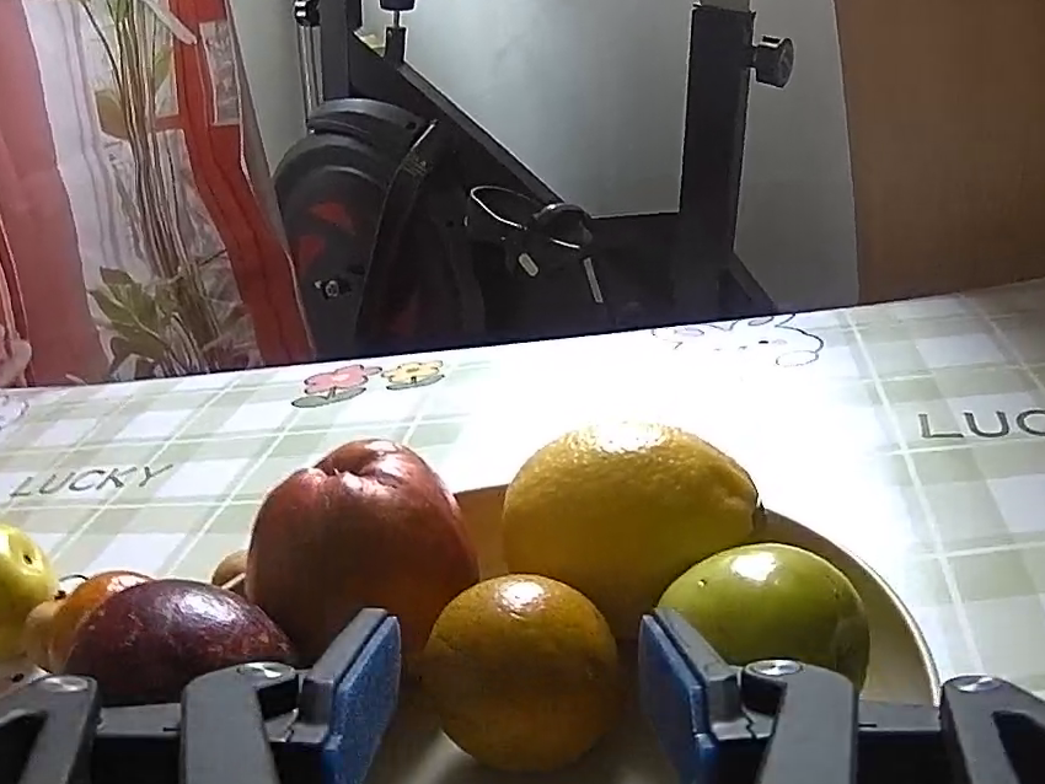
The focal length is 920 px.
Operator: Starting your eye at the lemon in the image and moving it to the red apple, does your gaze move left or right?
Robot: Left
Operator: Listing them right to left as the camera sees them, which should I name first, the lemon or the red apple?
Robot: The lemon
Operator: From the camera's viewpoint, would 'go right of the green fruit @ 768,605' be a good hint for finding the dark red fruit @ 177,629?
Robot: No
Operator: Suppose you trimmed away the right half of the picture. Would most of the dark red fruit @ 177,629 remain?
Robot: Yes
